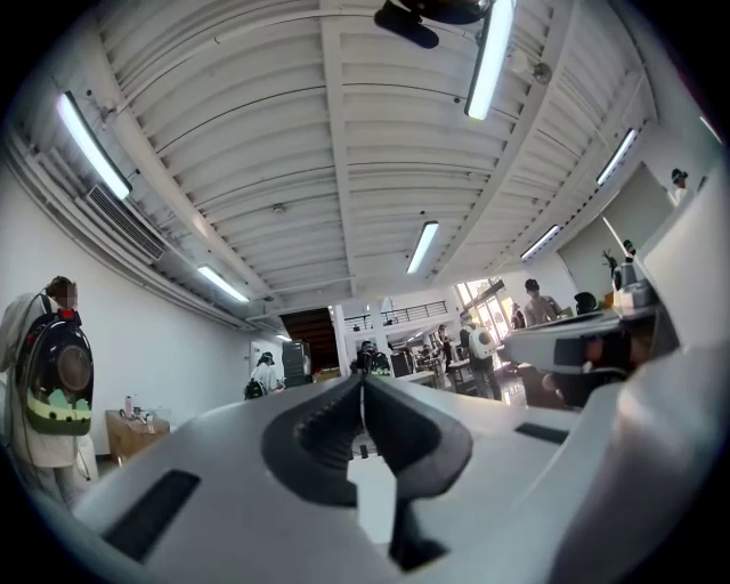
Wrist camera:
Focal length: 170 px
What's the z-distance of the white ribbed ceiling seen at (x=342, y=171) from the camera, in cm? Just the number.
137

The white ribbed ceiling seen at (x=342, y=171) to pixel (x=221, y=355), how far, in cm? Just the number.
422

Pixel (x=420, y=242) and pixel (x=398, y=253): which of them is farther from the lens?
pixel (x=398, y=253)

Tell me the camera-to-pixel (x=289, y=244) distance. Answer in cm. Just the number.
221

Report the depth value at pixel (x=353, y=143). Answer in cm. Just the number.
123

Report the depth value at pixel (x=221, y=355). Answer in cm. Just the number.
306

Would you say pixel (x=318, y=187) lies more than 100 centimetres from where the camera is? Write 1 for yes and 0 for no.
1

